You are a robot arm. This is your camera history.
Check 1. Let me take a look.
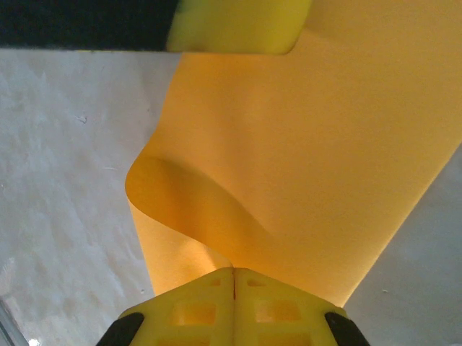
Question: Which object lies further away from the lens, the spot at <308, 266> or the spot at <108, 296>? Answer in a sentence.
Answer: It's the spot at <108, 296>.

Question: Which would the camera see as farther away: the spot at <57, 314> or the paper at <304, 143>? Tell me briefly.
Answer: The spot at <57, 314>, by depth.

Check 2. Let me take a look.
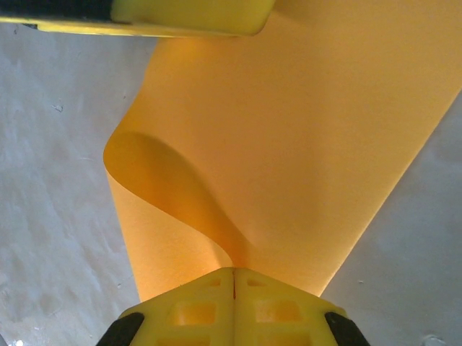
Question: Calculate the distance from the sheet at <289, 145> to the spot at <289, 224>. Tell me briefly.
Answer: About 2.5 centimeters, straight-line.

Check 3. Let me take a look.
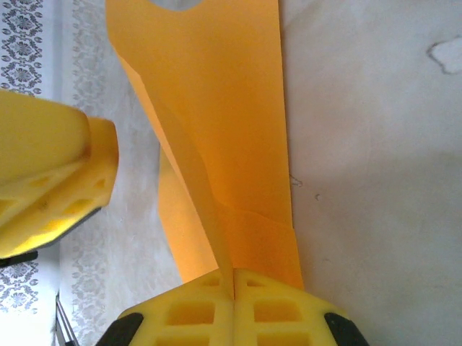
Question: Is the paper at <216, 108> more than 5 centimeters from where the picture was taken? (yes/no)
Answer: yes

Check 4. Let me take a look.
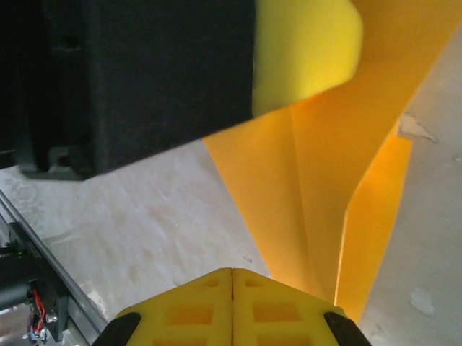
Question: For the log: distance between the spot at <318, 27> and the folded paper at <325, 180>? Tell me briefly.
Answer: Just about 5.8 centimeters.

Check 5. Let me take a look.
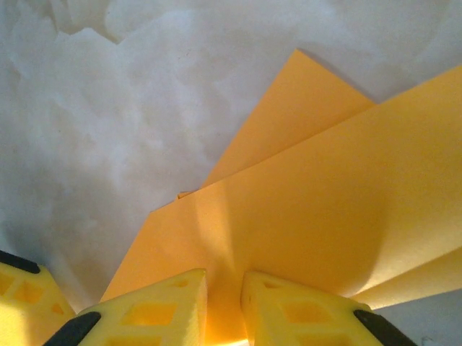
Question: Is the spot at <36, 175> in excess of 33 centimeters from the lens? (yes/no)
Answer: no

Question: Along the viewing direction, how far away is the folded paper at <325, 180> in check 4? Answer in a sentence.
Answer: That's 10.3 centimeters.

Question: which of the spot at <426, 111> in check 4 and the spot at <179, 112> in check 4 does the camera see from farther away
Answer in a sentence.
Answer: It's the spot at <426, 111> in check 4.

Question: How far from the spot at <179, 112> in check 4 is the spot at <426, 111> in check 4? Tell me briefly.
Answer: About 7.3 centimeters apart.

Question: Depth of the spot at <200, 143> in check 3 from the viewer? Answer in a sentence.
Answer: The camera is 11.4 centimeters from the spot at <200, 143> in check 3.

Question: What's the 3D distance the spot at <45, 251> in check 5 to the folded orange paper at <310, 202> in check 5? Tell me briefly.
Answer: roughly 13.7 centimeters

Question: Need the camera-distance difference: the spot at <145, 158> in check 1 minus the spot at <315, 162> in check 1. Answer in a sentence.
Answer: The spot at <145, 158> in check 1 sits 2.9 centimeters further back.

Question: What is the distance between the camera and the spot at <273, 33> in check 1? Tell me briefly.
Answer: Roughly 6.2 centimeters.

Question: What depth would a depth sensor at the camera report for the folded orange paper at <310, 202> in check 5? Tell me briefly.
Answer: 7.9 centimeters.

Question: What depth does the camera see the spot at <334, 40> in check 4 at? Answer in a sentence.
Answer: Its depth is about 6.4 centimeters.

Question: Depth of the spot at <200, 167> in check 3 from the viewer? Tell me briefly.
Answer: 10.9 centimeters.

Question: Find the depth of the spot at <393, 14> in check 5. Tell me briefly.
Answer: Somewhere near 6.4 centimeters.

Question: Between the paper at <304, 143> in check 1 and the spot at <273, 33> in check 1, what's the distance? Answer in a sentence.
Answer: My estimate is 3.9 centimeters.

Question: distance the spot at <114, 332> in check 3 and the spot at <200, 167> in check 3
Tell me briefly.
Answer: Roughly 6.4 centimeters in a straight line.

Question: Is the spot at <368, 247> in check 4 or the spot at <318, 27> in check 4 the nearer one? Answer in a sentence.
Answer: The nearer one is the spot at <318, 27> in check 4.

